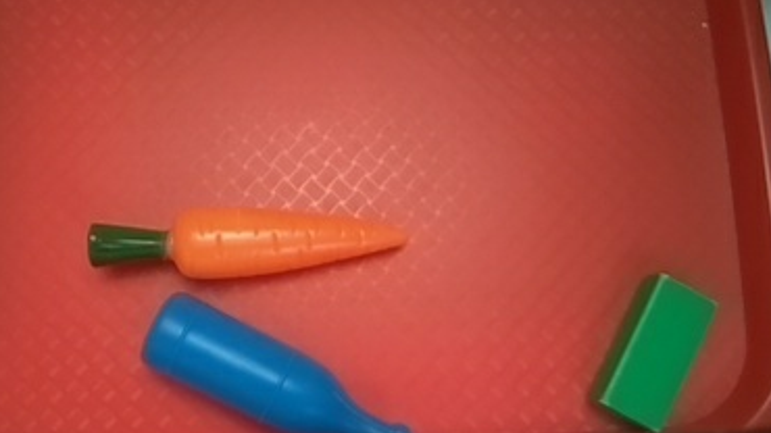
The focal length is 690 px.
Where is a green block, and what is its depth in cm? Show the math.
Pixel: (655, 352)
Edges: (624, 418), (689, 285)
Apparent size = √((689 − 624)² + (418 − 285)²) = 148 px
Physical size ≈ 6.4 cm
Depth = focal length × physical size ÷ apparent size = 690 × 6.4 ÷ 148 = 29.8 cm
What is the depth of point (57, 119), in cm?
31.0
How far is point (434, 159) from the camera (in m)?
0.31
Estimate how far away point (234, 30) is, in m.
0.31
